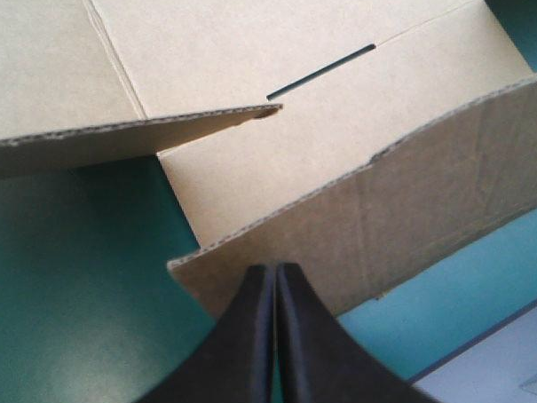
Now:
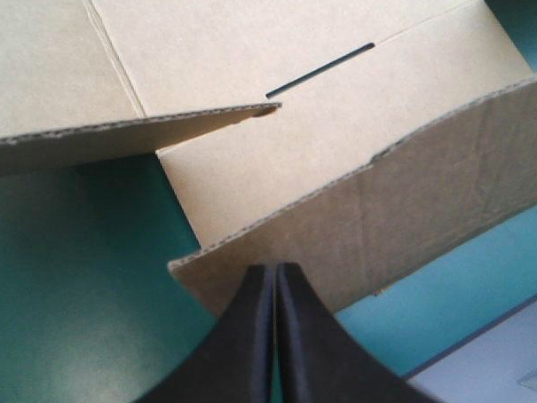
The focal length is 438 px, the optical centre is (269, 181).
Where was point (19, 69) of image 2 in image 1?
[20, 70]
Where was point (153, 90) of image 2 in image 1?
[153, 92]
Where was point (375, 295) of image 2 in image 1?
[377, 298]
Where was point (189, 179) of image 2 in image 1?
[190, 181]
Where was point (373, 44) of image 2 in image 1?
[373, 46]
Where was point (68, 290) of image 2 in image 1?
[68, 293]
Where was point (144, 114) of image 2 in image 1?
[145, 116]
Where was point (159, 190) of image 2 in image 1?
[159, 192]
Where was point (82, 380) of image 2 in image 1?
[82, 383]
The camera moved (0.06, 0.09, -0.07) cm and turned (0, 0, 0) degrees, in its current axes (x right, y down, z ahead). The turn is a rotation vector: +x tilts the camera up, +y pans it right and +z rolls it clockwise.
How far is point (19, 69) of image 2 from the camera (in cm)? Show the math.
In image 1: (20, 70)
Lens distortion: small
Corrected for the turn = (20, 70) rotated by (0, 0, 0) degrees = (20, 70)
Parallax in x = 20 - 19 = 1 px, too small to triangulate
Estimated depth: about 22.1 cm
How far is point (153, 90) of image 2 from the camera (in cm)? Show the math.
In image 1: (153, 92)
Lens distortion: small
Corrected for the turn = (153, 92) rotated by (0, 0, 0) degrees = (153, 92)
Parallax in y = 92 - 90 = 2 px, too small to triangulate
Estimated depth: about 22.0 cm
